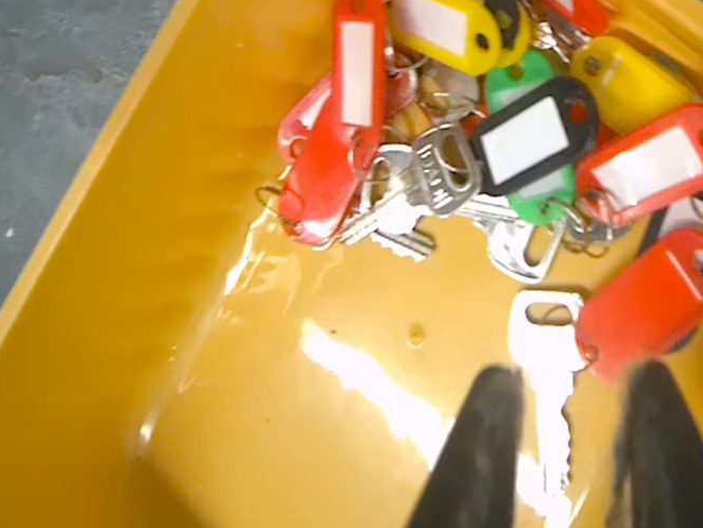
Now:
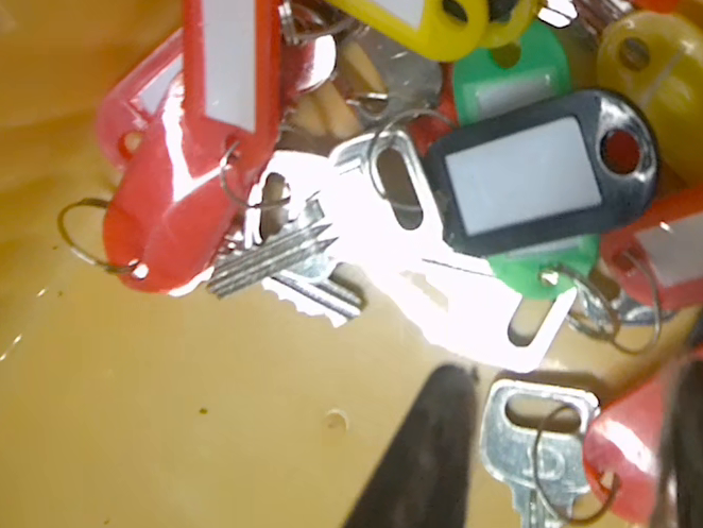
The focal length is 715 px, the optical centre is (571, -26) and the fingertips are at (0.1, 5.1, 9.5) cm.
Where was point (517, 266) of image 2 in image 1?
[527, 205]
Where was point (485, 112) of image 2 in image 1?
[504, 106]
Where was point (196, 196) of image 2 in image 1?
[335, 173]
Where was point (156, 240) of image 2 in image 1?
[310, 206]
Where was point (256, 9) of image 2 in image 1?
[372, 52]
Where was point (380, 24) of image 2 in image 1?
[442, 57]
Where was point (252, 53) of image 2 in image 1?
[369, 80]
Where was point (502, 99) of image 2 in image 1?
[513, 98]
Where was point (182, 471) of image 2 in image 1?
[318, 375]
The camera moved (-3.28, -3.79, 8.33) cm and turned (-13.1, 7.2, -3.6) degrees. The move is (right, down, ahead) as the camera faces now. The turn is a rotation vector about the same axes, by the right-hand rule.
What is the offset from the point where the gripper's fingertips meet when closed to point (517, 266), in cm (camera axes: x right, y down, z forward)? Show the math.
Same point in image 1: (527, 205)
Lens distortion: small
Without the rotation = (527, 205) rotated by (13.1, -7.2, 3.6) degrees = (430, 30)
Disparity in y = 30 - 266 = -236 px
Pixels from centre = 30 - (-26) = 56 px
Depth = (focal length * move down - pixels from centre * move ahead) / disparity = (715 * (-3.79) - 56 * 8.33) / (-236) = (-2709.85 - 466.48) / (-236) = -3176.33 / (-236) = 13.5 cm
Right of the camera: about -1.0 cm
Down from the camera: about 5.1 cm
Offset = (right, down, depth) - fingertips = (-1.0, 5.1, 13.5) - (0.1, 5.1, 9.5) = (-1.1, 0.0, 4.0) cm
Between the fingers? no
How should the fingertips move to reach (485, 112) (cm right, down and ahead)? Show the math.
Same point in image 1: (504, 106)
Lens distortion: small
Without the rotation = (504, 106) rotated by (13.1, -7.2, 3.6) degrees = (410, -65)
Disparity in y = -65 - 112 = -177 px
Pixels from centre = -65 - (-26) = -39 px
Depth = (focal length * move down - pixels from centre * move ahead) / disparity = (715 * (-3.79) - (-39) * 8.33) / (-177) = (-2709.85 - (-324.87)) / (-177) = -2384.98 / (-177) = 13.5 cm
Right of the camera: about -1.6 cm
Down from the camera: about 2.4 cm
Offset = (right, down, depth) - fingertips = (-1.6, 2.4, 13.5) - (0.1, 5.1, 9.5) = (-1.7, -2.7, 4.0) cm
Between the fingers? no
